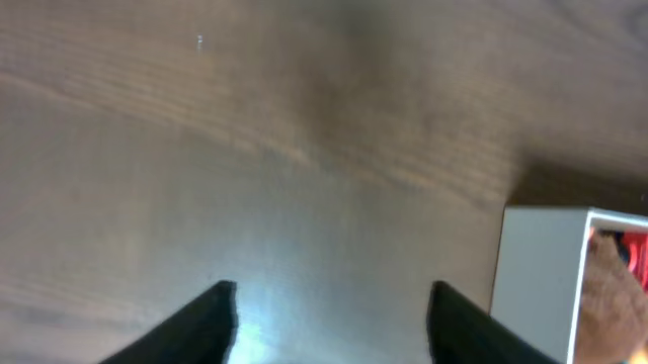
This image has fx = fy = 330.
> Robot: what's my move to the fuzzy brown plush in my own frame, on all axes? No need to be exact. Answer in a sentence.
My fingers reach the fuzzy brown plush once I move 22 cm right, 13 cm down and 11 cm forward.
